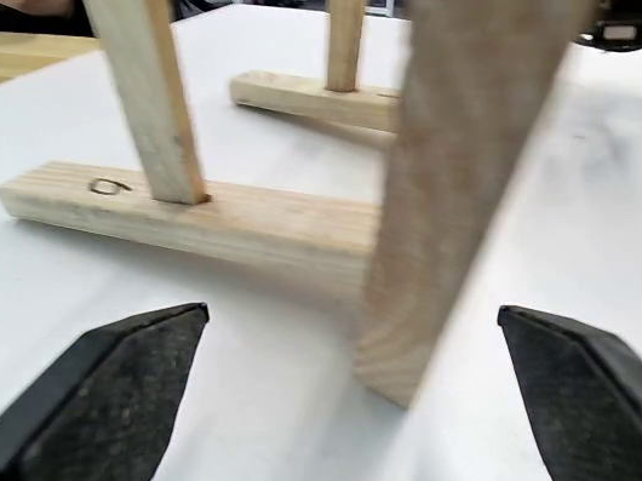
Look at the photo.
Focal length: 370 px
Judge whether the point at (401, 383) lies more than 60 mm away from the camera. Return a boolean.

True

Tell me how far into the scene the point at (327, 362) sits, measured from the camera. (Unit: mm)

Estimated at 139 mm.

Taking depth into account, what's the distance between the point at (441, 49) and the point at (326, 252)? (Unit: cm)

I get 8.9 cm.

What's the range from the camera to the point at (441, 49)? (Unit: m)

About 0.069 m.

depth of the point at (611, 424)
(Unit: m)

Roughly 0.053 m from the viewpoint.

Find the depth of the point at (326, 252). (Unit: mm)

That's 146 mm.

